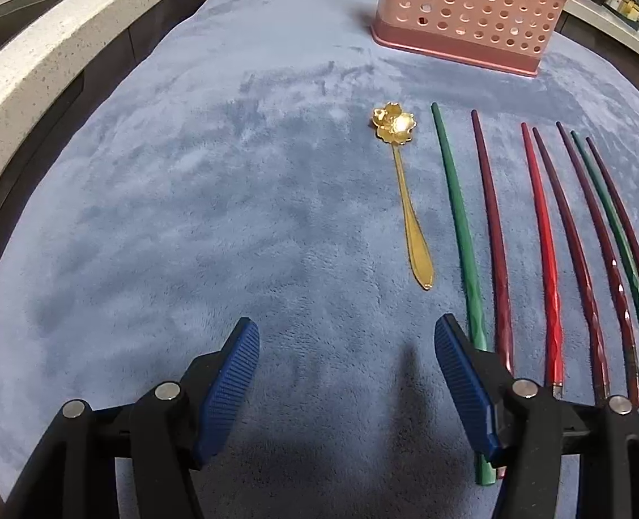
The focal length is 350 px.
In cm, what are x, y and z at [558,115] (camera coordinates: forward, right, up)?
(24.5, 21.9, 12.9)

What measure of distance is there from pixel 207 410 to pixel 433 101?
246mm

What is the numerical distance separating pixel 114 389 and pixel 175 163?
0.404ft

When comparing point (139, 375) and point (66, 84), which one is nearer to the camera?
point (139, 375)

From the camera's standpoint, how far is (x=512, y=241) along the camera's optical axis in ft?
0.577

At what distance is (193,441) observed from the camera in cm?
6.8

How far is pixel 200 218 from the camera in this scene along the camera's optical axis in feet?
0.540

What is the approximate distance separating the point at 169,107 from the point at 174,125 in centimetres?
2.4

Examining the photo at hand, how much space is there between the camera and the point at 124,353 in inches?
5.31

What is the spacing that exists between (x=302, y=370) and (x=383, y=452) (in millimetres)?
48

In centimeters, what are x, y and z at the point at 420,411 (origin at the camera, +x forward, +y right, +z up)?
(13.3, 4.1, -6.4)

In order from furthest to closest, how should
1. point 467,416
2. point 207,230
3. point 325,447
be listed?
point 207,230 > point 325,447 > point 467,416

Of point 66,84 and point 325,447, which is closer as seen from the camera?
point 325,447

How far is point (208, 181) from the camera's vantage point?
0.176 m

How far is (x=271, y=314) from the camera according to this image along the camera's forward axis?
14.8cm

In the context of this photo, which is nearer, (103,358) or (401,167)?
(103,358)

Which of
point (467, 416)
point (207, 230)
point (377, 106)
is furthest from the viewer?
point (377, 106)

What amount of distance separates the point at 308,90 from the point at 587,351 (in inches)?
9.58

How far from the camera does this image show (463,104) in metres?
0.234

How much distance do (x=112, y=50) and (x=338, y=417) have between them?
1.232 ft

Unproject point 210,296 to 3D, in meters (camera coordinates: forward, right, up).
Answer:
(0.149, -0.048, -0.017)

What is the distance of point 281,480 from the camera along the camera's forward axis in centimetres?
11.7

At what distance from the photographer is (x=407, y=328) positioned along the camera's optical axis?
0.491ft
